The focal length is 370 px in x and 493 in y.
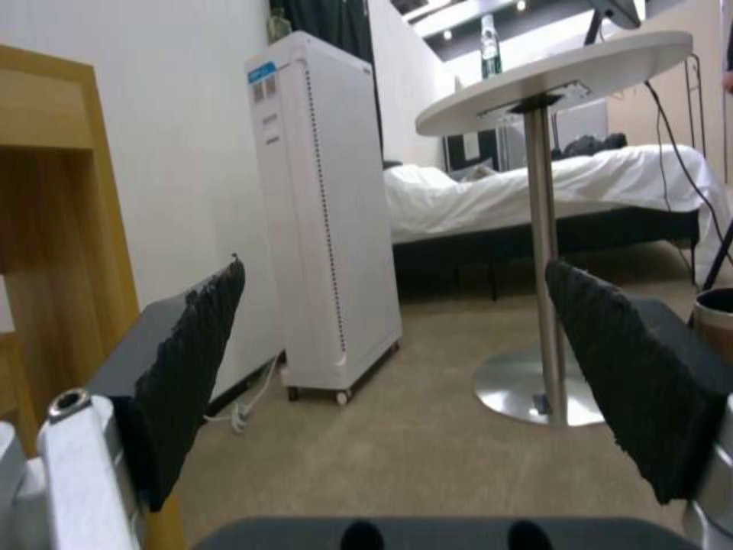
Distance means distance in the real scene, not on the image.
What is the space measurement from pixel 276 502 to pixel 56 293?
599mm

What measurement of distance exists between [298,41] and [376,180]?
499 mm

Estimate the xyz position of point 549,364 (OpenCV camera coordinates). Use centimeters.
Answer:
(56.2, 22.2, 114.2)

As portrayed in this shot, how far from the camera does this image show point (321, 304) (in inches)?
49.95

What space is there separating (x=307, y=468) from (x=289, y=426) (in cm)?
23.7

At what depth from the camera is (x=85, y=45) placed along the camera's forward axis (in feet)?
3.705

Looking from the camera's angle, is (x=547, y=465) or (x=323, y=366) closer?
(x=547, y=465)

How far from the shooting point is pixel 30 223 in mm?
634

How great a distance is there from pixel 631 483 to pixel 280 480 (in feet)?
2.781

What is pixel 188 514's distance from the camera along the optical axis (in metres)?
0.958

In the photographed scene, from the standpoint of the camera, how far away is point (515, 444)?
97.6cm

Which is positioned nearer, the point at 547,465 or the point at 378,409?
the point at 547,465

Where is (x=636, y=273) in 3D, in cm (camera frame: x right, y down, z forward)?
(141.9, 1.6, 194.2)

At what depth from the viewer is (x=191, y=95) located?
4.744ft

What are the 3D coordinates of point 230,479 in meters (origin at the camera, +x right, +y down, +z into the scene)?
(-0.398, 0.453, 1.056)

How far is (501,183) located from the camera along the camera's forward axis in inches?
76.02

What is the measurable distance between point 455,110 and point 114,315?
0.827 m

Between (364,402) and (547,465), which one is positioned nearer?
(547,465)

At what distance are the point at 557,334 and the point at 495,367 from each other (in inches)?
10.00

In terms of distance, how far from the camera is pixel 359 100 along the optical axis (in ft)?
4.723

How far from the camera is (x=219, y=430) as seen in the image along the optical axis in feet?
4.353
